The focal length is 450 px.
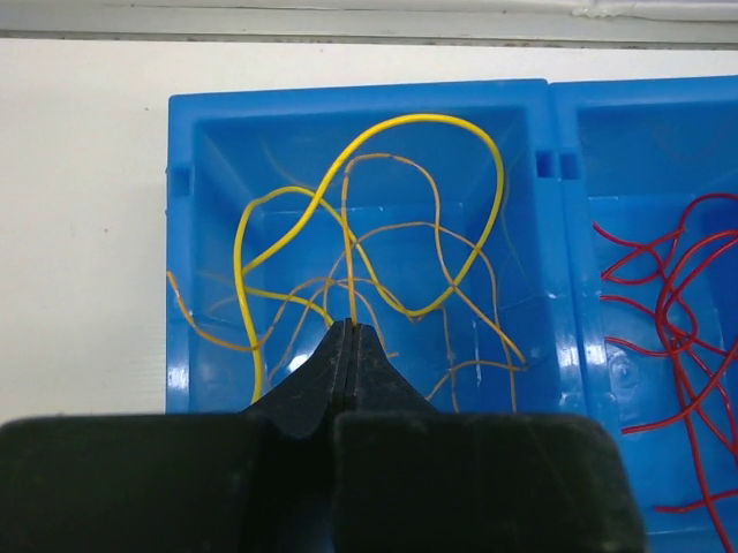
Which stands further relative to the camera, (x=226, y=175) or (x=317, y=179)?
(x=317, y=179)

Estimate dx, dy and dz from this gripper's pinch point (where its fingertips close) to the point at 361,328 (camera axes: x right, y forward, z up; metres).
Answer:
(0.003, -0.014, 0.002)

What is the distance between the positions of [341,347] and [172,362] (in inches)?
2.98

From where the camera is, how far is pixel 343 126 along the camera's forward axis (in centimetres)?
17.9

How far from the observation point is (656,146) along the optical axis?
0.707ft

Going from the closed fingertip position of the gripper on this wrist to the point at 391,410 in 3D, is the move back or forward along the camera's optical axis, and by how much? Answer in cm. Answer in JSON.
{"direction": "back", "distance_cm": 7.2}

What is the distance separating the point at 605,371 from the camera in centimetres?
16.3

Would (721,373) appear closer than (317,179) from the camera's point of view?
No

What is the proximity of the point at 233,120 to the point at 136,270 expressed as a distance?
0.147 m

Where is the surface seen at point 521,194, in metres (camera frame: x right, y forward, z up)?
(0.060, 0.182, 0.036)

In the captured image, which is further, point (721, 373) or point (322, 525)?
point (721, 373)

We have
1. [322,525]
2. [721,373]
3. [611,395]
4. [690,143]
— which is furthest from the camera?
[721,373]

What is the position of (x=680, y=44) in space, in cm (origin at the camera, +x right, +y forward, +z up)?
(22.3, 32.3, 17.3)

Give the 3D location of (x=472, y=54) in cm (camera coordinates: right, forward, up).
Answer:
(6.9, 31.1, 15.9)

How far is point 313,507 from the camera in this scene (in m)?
0.061

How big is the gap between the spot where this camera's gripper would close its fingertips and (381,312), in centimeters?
11.9

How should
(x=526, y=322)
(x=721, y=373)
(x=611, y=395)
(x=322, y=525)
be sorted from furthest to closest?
(x=721, y=373) > (x=526, y=322) > (x=611, y=395) > (x=322, y=525)

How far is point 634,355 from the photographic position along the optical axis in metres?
0.269

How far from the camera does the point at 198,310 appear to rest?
16.7 cm

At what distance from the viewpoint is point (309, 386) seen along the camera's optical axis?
91 mm

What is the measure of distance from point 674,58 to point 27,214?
0.448m

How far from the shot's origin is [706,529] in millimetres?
249

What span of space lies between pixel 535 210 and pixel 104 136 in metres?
0.271

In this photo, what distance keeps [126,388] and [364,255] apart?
0.161m

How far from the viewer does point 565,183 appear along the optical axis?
0.570 ft

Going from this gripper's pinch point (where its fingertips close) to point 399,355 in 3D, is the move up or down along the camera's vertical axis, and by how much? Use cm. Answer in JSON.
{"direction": "down", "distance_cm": 2.6}

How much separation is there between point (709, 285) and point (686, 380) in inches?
2.41
